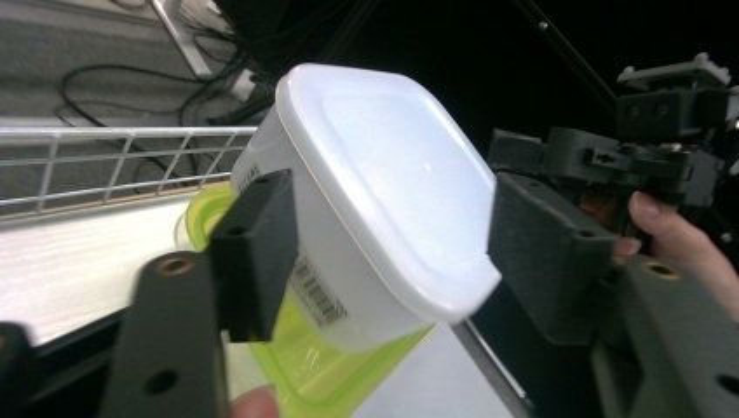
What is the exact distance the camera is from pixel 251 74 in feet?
5.685

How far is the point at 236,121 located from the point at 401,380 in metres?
1.344

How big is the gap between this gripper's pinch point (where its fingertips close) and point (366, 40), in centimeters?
144.3

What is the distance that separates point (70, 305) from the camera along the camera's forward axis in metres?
0.153

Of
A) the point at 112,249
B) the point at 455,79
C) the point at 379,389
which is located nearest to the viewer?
the point at 112,249

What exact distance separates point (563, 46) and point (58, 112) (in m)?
1.479

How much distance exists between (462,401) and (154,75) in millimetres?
1507

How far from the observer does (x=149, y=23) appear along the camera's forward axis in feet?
5.140

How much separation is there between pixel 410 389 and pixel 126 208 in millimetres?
429

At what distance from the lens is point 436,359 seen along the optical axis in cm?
56.4

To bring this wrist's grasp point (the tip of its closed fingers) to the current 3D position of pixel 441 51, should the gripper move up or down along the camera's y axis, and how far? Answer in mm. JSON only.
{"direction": "up", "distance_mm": 530}

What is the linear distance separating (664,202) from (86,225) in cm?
32.4

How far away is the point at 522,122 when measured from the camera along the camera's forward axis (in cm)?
118.1

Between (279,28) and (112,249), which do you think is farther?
(279,28)

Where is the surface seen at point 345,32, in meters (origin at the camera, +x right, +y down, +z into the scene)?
(-0.085, -0.633, 1.347)

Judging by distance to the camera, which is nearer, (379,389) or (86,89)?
(379,389)

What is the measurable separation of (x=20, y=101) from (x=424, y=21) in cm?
123.0

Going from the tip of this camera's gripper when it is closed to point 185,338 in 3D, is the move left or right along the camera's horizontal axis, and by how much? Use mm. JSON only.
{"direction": "left", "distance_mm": 29}

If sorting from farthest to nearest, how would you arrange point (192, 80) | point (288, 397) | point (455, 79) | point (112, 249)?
point (192, 80) → point (455, 79) → point (112, 249) → point (288, 397)

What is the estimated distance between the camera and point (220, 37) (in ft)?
5.835

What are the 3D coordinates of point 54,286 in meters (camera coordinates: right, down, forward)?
(-0.129, 0.032, 0.154)

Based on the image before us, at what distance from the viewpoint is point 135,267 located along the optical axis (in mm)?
177

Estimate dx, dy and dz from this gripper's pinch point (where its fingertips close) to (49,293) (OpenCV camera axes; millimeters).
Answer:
(-134, 39, 44)

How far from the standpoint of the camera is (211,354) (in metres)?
0.047

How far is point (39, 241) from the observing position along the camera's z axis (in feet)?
0.521

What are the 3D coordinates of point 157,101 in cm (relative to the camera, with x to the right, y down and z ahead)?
(-76.7, -38.9, 136.0)

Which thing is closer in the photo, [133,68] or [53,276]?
[53,276]
